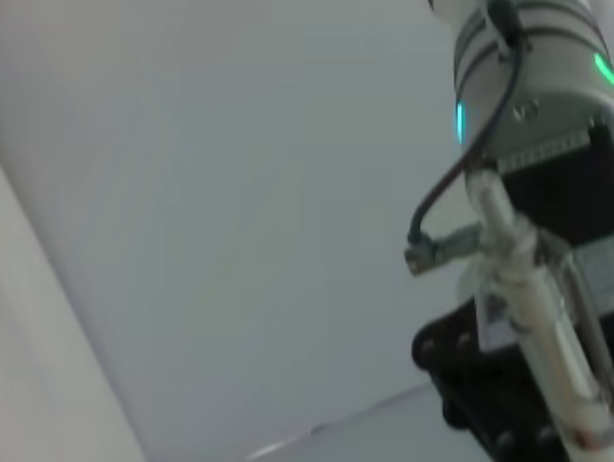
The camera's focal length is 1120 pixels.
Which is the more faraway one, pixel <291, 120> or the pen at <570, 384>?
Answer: pixel <291, 120>
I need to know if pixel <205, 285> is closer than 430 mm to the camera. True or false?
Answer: False.
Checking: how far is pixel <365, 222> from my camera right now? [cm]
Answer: 85.5
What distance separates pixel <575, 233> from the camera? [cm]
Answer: 33.0
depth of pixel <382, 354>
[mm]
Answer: 903
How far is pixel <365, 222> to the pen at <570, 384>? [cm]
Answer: 59.4
